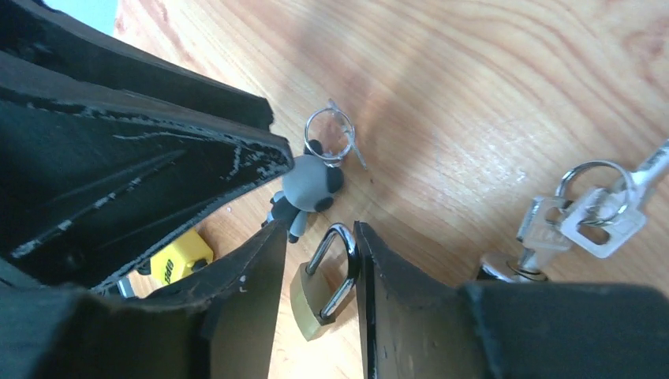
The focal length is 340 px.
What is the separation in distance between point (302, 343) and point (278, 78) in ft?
0.48

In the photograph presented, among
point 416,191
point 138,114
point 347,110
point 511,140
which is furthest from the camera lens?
point 347,110

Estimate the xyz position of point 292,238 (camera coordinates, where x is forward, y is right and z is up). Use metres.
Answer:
(0.167, -0.019, -0.025)

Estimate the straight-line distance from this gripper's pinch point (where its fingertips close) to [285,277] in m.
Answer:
0.06

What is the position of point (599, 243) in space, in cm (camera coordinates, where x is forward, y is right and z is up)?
(9.6, 7.7, -1.6)

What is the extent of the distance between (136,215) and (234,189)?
3.0 centimetres

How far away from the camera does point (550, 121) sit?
4.08 inches

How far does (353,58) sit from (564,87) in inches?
3.29

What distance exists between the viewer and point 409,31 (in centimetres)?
13.3

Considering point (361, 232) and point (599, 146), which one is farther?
point (361, 232)

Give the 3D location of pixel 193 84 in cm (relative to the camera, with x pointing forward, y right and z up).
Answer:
(12.2, -5.0, 3.7)

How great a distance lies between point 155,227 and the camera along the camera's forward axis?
4.20 inches

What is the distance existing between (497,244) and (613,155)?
4.2 cm

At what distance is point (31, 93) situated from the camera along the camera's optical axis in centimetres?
7.2

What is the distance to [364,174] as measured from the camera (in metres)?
0.15

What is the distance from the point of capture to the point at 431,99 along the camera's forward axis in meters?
0.13

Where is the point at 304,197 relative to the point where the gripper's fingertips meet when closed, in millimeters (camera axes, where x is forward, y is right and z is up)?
(5, -6, 13)

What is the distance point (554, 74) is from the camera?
102mm

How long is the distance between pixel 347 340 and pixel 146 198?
113 mm

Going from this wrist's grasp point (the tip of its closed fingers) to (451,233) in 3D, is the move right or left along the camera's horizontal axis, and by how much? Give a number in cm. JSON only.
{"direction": "right", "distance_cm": 5.1}

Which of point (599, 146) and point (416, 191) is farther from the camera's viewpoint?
point (416, 191)

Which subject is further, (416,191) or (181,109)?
(416,191)

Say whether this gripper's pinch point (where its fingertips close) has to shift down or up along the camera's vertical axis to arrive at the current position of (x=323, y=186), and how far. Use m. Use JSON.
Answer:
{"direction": "up", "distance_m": 0.018}

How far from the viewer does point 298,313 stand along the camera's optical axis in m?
0.15

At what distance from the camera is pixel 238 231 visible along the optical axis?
0.22 meters

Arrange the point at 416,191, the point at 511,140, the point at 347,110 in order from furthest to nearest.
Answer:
the point at 347,110 > the point at 416,191 > the point at 511,140

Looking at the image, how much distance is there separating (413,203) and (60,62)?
12.9cm
